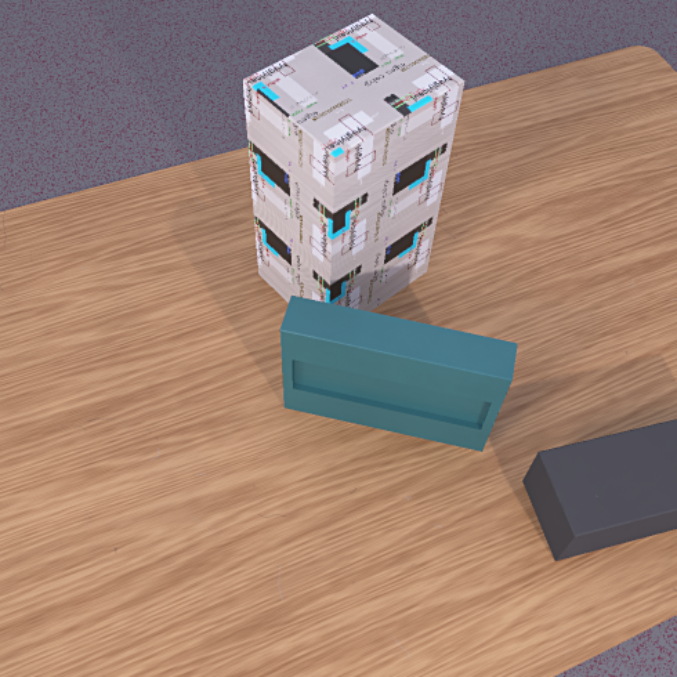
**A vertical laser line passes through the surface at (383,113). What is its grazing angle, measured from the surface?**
90°.

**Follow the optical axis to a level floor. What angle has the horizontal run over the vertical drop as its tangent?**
34°.

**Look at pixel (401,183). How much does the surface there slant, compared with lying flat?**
90°.

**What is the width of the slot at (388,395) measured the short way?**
3.0 cm.

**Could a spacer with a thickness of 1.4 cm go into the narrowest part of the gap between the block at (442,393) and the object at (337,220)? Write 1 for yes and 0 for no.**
1

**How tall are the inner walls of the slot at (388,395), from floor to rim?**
0.4 cm.

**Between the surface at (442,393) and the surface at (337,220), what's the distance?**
10.4 cm.

